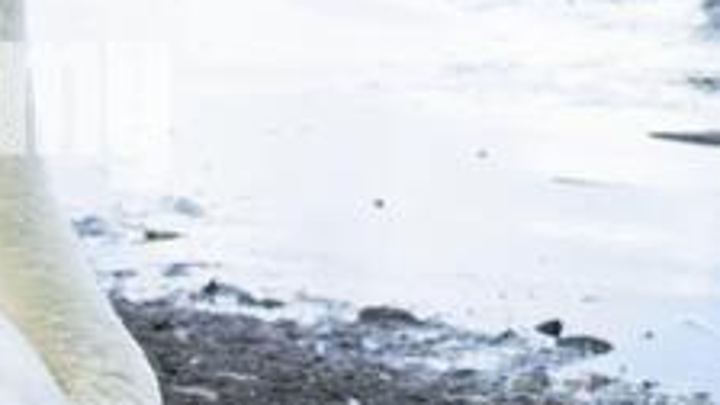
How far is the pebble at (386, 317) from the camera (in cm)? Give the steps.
Edges: (358, 320), (422, 321)
Actual size ~ 16.9 cm
Apparent size = sqrt((422 - 358)**2 + (321 - 320)**2) = 64 px
Focal length ~ 6980 px
Depth = focal length * actual size / apparent size = 6980 * 16.9 / 64 = 1843.2 cm
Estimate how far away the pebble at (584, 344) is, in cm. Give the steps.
Edges: (556, 340), (613, 350)
Actual size ~ 14.8 cm
Apparent size = sqrt((613 - 556)**2 + (350 - 340)**2) = 58 px
Depth = focal length * actual size / apparent size = 6980 * 14.8 / 58 = 1781.1 cm
